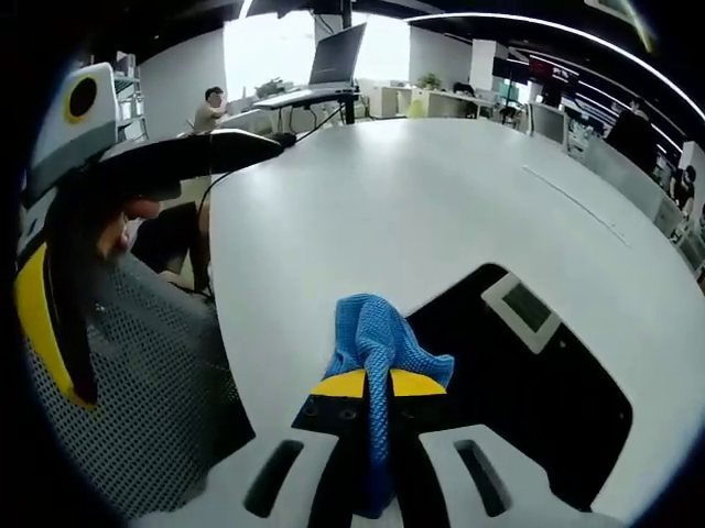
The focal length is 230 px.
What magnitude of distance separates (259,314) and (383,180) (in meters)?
0.237

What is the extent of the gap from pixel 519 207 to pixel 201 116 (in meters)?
3.319

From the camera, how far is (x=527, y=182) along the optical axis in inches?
13.42

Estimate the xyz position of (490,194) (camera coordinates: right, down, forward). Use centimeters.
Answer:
(17.9, -10.6, 29.1)

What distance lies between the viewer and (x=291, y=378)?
129 millimetres

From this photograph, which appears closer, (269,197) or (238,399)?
(238,399)

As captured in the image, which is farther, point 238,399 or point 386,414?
point 238,399

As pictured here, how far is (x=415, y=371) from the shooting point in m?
0.110

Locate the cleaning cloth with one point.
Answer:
[379, 343]

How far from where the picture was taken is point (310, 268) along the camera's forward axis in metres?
0.195

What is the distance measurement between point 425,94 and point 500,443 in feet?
13.757

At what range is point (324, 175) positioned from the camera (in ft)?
1.073

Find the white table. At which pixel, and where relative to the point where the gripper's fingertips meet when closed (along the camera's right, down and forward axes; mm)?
(364, 209), offset (-14, -120, 128)

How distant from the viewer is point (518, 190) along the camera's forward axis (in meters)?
0.308

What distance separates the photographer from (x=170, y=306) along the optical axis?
0.125 meters

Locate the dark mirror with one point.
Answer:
(529, 385)

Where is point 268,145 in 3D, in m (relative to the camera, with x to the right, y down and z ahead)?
(-0.063, -0.077, 0.124)

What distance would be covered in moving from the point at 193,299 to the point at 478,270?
24.4 centimetres

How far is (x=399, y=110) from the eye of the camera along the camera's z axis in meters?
3.914

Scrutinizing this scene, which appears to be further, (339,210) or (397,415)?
(339,210)
